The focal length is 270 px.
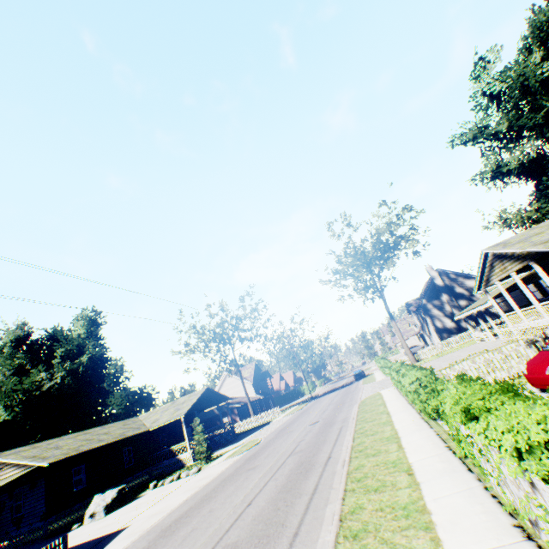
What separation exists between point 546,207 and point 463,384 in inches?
2172

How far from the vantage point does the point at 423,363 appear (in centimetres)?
3247

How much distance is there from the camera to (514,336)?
75.7ft

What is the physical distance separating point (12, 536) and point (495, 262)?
39.8 meters

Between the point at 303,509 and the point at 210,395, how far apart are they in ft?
97.3

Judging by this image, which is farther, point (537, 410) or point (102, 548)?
point (102, 548)

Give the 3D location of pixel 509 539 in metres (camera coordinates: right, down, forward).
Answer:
(3.37, 3.82, 3.95)

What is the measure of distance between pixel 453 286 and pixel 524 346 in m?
36.2

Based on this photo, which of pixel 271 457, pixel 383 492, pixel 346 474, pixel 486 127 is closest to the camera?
pixel 383 492

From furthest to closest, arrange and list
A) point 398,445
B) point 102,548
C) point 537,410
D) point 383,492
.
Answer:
point 102,548
point 398,445
point 383,492
point 537,410

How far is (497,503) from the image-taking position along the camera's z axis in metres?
4.77

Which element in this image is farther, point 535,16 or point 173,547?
point 535,16

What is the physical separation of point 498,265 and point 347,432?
52.7 feet

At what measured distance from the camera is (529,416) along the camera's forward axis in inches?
133

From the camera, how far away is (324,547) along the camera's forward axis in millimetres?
5676

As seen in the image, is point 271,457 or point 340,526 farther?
point 271,457

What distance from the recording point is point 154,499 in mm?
17188

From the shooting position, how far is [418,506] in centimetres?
555

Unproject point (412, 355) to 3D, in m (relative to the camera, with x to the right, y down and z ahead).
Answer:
(18.28, 10.76, 36.44)

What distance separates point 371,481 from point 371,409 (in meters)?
10.6

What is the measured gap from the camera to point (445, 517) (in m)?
4.93

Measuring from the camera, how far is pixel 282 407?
55.9m

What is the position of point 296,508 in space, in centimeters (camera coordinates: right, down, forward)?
(64, 681, 800)
